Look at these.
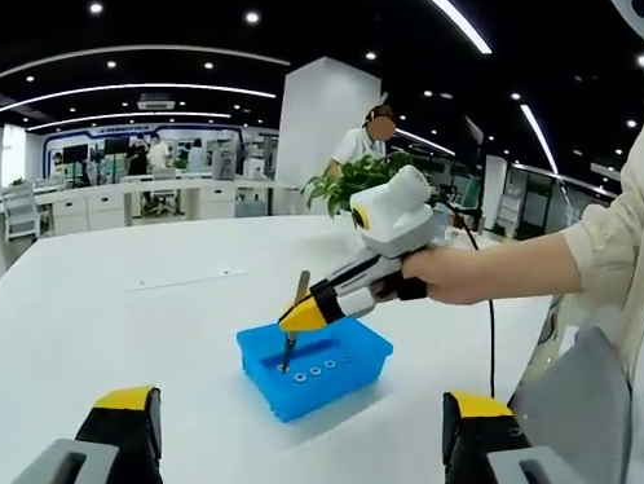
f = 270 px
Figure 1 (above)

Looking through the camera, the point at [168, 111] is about 4.7 meters away.
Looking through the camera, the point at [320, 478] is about 0.2 meters away.
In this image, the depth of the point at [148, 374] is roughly 0.3 meters.
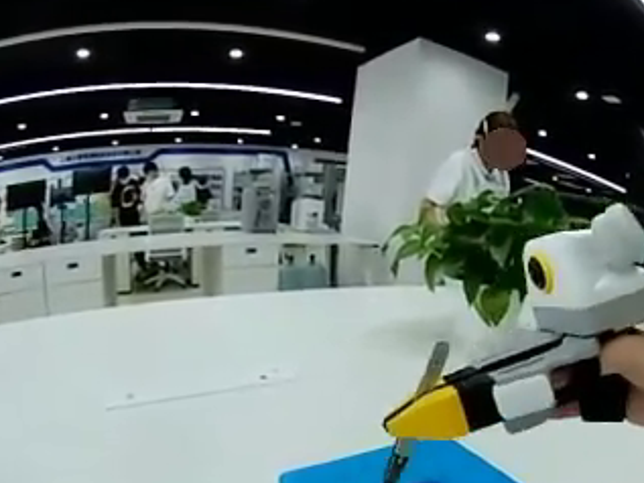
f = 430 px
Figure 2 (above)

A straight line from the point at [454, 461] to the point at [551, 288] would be 0.2 meters long.
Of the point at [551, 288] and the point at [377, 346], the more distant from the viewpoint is the point at [377, 346].
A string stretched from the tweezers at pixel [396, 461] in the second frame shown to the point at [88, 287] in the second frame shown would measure 2.6 meters.
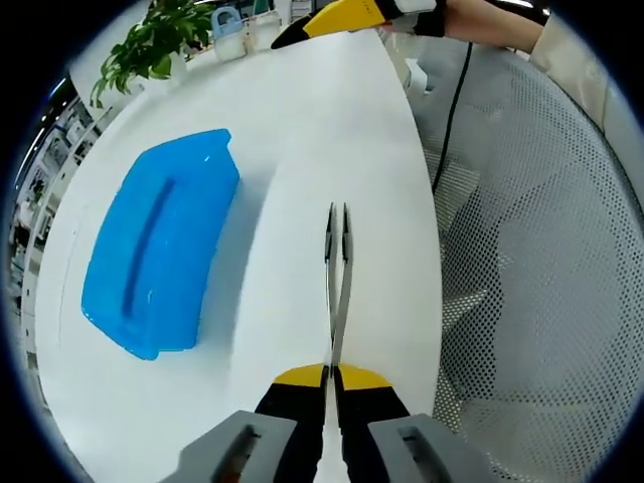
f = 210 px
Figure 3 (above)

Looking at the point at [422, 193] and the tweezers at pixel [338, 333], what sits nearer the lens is the tweezers at pixel [338, 333].
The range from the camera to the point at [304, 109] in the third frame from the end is 3.2 meters.
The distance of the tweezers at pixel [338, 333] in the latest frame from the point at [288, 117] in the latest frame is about 0.2 meters.
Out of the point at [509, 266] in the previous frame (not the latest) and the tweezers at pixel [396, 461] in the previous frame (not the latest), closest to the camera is the tweezers at pixel [396, 461] in the previous frame (not the latest).
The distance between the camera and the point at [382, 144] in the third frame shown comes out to 0.2 meters.
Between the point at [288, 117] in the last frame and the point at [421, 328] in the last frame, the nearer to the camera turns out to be the point at [421, 328] in the last frame.
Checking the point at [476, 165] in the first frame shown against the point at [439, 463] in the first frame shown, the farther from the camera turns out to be the point at [476, 165] in the first frame shown.
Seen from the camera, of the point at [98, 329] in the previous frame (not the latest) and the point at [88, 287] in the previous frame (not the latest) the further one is the point at [88, 287] in the previous frame (not the latest).
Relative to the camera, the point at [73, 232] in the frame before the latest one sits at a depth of 4.7 meters.
